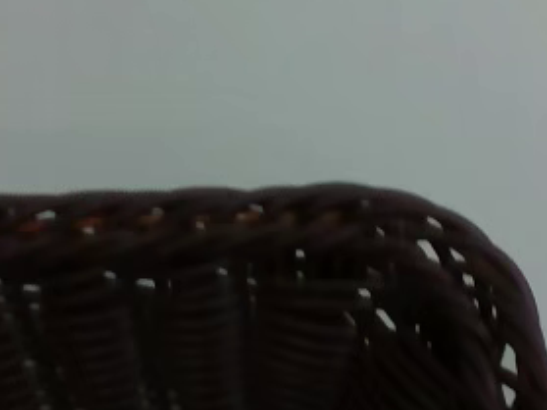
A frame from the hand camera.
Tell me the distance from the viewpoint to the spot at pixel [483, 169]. about 0.374 meters
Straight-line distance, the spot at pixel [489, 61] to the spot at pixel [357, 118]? about 0.048 meters
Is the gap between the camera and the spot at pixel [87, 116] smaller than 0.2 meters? no
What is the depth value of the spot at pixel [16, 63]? about 0.415 meters
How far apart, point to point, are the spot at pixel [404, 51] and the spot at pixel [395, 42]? about 0.005 meters
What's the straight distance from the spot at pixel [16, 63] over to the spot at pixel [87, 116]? about 0.036 meters
